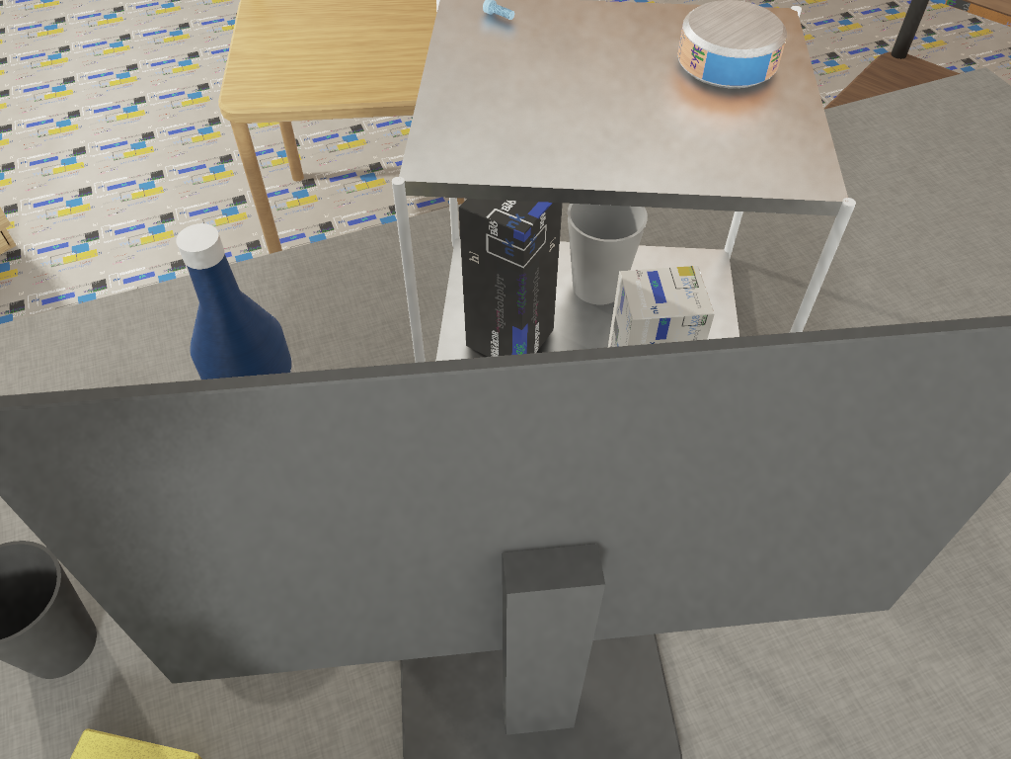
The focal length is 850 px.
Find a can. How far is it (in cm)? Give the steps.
Pixel: (732, 43)
Opposite edges: (681, 34), (781, 54)
Size in the image = √((781 − 681)² + (54 − 34)²) = 102 px
Actual size ≈ 8.2 cm
Depth = focal length × actual size ÷ size in the image = 850 × 8.2 ÷ 102 = 68.3 cm
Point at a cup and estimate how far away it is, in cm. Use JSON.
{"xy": [58, 624], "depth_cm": 66.1}
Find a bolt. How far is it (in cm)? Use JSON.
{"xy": [497, 9], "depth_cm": 76.4}
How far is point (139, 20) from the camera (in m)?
2.518
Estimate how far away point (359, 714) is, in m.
0.698
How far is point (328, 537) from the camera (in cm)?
44.9
